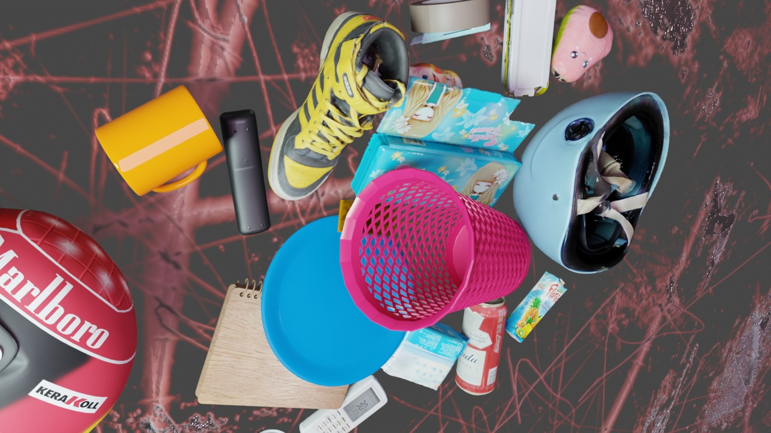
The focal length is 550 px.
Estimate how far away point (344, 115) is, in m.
0.58
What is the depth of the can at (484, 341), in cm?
89.3
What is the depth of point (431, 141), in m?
0.70
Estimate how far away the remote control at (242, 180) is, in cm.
64.9
